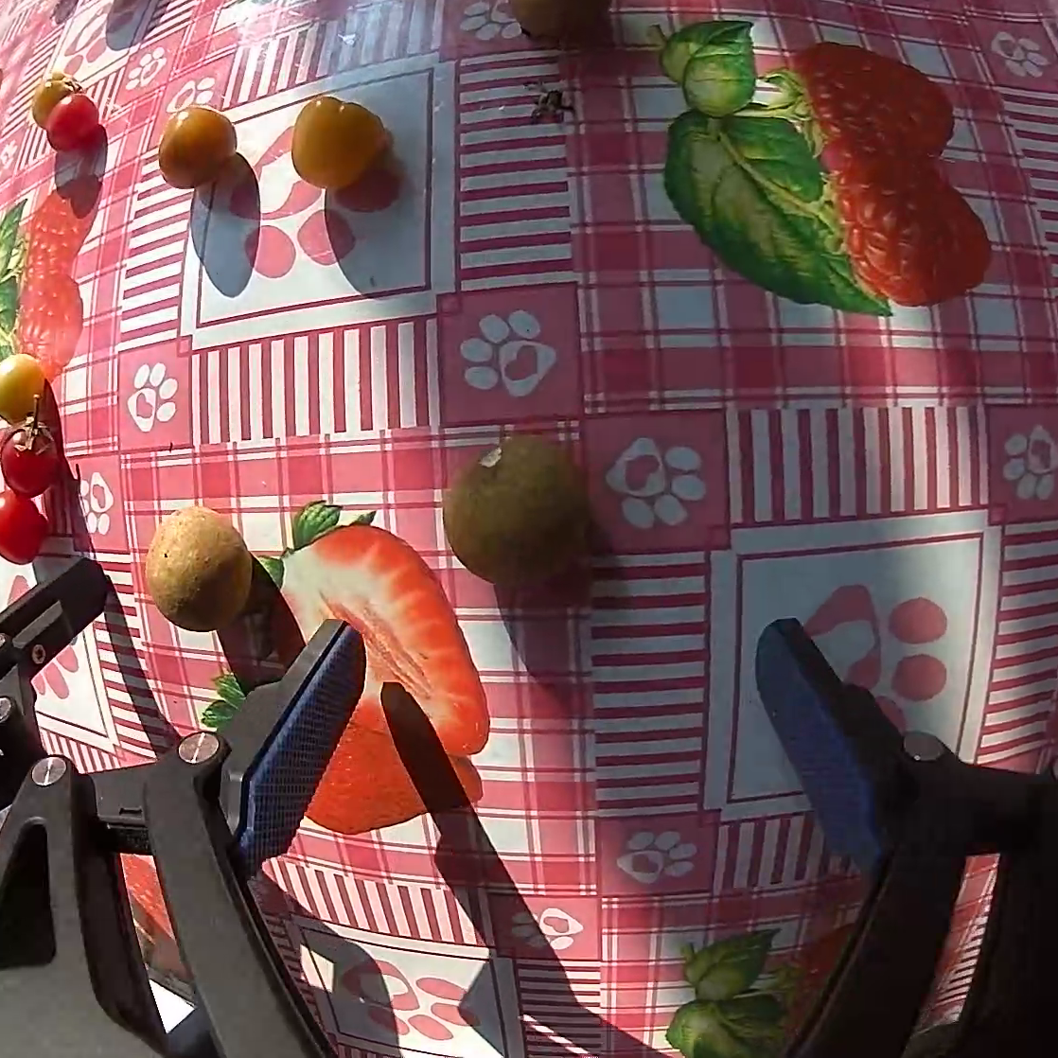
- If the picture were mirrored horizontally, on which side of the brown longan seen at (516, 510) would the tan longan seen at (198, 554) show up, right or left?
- right
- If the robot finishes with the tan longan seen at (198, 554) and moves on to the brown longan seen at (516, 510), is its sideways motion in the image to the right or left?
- right
